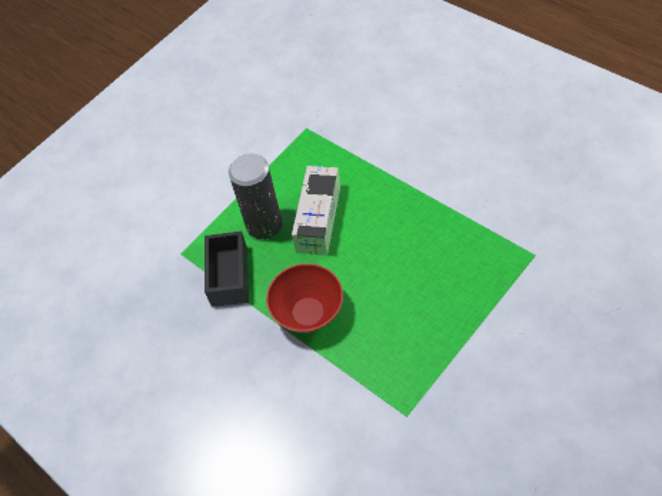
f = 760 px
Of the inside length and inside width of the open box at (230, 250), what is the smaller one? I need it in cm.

4 cm

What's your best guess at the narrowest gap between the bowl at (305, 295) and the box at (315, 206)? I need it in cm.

4 cm

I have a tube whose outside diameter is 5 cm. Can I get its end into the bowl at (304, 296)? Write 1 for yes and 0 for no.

1

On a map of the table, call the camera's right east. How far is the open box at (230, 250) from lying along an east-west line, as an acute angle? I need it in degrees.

85°

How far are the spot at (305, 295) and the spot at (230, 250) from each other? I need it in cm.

13 cm

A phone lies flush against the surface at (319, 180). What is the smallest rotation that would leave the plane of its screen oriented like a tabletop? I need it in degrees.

0°

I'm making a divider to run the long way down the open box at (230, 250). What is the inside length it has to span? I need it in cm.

8 cm

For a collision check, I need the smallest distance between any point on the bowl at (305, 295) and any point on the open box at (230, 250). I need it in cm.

3 cm

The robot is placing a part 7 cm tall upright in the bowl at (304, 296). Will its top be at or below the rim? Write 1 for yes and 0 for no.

0

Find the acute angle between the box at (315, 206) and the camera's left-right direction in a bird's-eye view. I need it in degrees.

81°

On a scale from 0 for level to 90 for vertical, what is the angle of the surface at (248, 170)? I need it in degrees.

0°

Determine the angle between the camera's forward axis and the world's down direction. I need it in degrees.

33°

